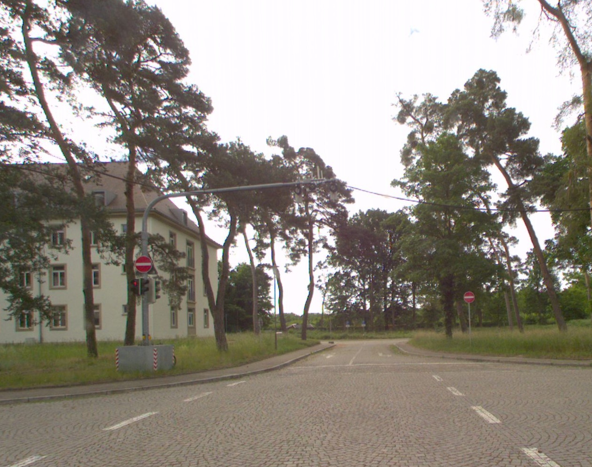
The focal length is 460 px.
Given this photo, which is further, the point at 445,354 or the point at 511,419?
the point at 445,354

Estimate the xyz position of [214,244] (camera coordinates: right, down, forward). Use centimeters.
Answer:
(-915, 156, 5710)

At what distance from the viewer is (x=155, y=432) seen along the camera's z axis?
22.8 ft

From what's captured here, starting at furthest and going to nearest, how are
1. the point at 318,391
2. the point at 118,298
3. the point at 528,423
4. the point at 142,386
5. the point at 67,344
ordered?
the point at 118,298
the point at 67,344
the point at 142,386
the point at 318,391
the point at 528,423

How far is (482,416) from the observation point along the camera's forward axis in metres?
6.59

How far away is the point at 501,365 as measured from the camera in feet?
52.7

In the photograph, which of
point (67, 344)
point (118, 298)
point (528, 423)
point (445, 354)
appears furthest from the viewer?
point (118, 298)

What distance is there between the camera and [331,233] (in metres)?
48.7

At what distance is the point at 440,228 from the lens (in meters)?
30.1

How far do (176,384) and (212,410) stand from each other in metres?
6.52

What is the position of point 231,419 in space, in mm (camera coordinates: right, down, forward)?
(-1077, 3108, 7642)

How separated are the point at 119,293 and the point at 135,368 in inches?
1092

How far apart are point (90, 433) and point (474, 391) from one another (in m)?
7.50

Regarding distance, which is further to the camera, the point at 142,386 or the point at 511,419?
the point at 142,386

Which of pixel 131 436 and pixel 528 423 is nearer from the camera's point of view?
pixel 528 423

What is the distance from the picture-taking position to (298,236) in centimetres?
5381

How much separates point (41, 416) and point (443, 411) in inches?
301

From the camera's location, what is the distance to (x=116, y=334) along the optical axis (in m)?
41.8

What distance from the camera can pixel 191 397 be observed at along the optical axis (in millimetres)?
10675

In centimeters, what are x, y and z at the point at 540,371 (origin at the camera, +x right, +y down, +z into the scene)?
(794, 429, 1326)

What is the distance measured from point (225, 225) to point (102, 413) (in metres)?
12.5

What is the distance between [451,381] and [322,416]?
5.71 meters

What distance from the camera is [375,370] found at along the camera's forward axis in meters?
15.3
